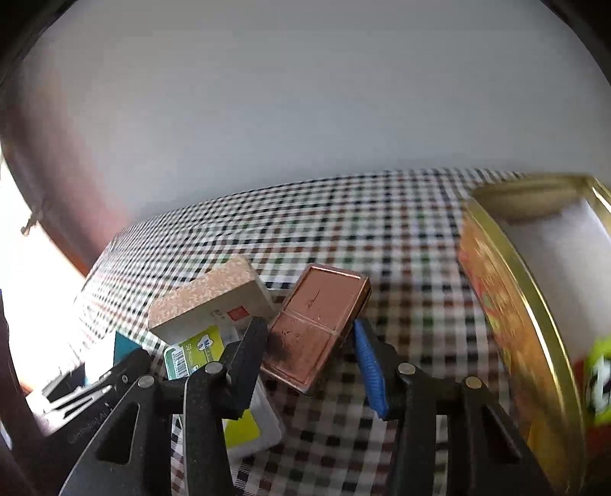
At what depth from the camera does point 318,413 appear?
130mm

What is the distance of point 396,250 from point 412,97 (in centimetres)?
19.4

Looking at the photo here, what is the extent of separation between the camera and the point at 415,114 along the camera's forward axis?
0.743ft

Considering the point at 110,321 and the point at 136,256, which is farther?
the point at 136,256

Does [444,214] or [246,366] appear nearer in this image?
[246,366]

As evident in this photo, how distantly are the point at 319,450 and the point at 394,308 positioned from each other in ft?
0.364

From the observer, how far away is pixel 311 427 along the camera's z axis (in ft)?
0.410

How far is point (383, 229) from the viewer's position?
0.217 metres

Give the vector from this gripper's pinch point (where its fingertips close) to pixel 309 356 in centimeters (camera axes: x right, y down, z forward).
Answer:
(0.0, 1.4, 0.0)

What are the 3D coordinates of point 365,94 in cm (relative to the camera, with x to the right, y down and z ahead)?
(6.8, -20.7, 22.4)

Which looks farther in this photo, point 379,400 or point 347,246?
point 347,246

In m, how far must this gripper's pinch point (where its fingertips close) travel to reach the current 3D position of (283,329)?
0.023

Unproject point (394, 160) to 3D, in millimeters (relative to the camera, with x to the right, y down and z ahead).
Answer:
(116, -143, 282)

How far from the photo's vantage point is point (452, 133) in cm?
22.8

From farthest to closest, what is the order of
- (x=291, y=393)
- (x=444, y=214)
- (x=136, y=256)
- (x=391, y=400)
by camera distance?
(x=136, y=256) > (x=444, y=214) > (x=291, y=393) > (x=391, y=400)

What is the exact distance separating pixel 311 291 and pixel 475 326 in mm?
120

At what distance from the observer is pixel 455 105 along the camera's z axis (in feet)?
0.647

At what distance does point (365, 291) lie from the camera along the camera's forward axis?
0.151 metres

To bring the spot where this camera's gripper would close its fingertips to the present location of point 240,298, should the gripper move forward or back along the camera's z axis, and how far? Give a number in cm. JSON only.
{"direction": "forward", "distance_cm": 3.0}

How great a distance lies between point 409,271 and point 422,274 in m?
0.011

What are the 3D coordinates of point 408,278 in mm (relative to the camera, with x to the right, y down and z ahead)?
(78, 9, 175)

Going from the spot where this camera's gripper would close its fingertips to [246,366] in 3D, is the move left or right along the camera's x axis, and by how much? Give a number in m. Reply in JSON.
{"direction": "left", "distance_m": 0.024}

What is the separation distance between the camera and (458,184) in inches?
9.07

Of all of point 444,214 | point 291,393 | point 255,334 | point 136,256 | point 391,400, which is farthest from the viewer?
point 136,256

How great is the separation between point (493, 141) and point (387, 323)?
28.6 cm

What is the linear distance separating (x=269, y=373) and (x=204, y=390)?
7.4 centimetres

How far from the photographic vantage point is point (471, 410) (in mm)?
51
